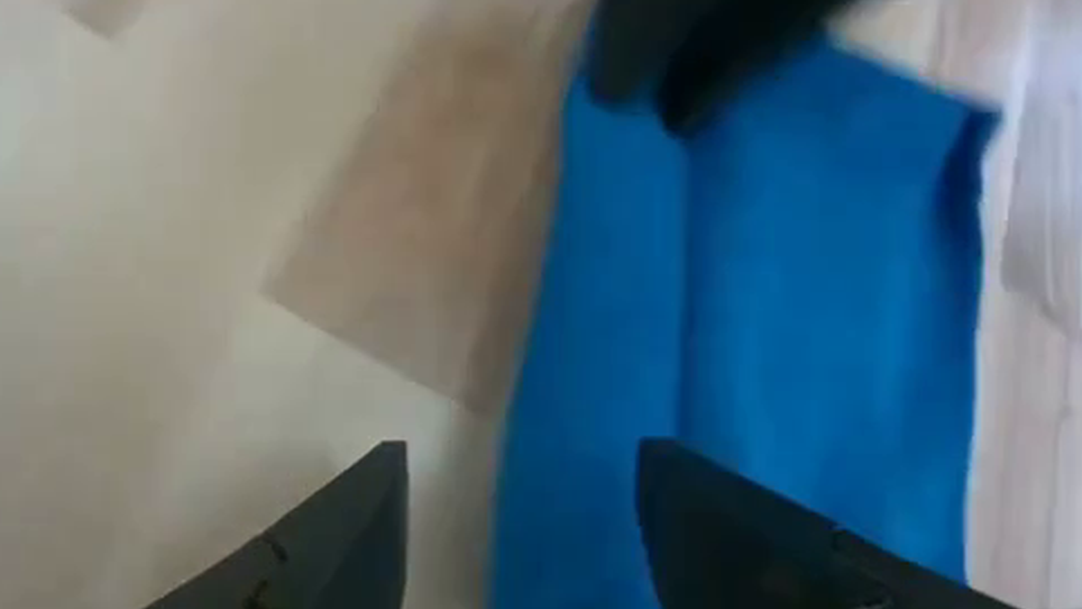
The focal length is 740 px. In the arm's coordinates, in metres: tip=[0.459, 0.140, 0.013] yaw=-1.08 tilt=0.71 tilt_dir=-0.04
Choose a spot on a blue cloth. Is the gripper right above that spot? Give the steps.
Blue cloth: pixel (753, 329)
Spot straight below the gripper: (456, 477)
Offset right in the picture: about 0.067 m
Offset up in the picture: about 0.034 m
Picture right, in the arm's axes = (cos(yaw), sin(yaw)) = (cos(-1.08), sin(-1.08)) = (0.471, -0.882)
Picture up, in the arm's axes = (-sin(yaw), cos(yaw)) = (0.882, 0.471)
Move = offset right * picture right + offset up * picture up = 0.067 * (0.471, -0.882) + 0.034 * (0.882, 0.471) = (0.062, -0.043) m
Goal = tip + move = (0.459, 0.140) + (0.062, -0.043) = (0.521, 0.097) m
Length of the move = sqrt(0.062^2 + (-0.043)^2) = 0.075 m
Lined up (within 0.02 m)? 0.075 >= 0.02, so no
